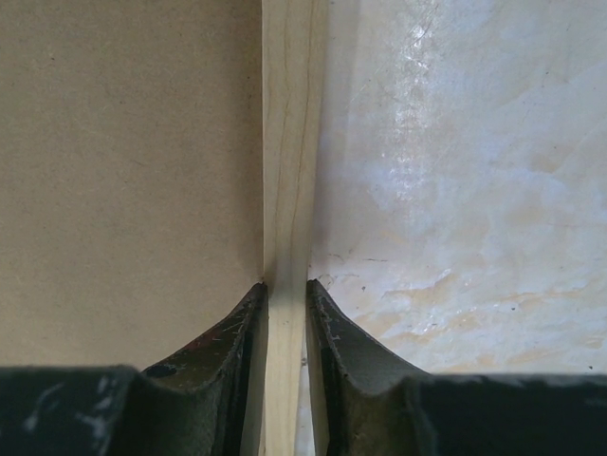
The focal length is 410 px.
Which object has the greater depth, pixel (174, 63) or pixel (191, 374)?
pixel (174, 63)
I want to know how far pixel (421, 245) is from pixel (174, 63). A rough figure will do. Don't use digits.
four inches
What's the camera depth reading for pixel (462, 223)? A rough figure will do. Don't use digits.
six inches
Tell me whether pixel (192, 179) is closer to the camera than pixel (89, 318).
yes
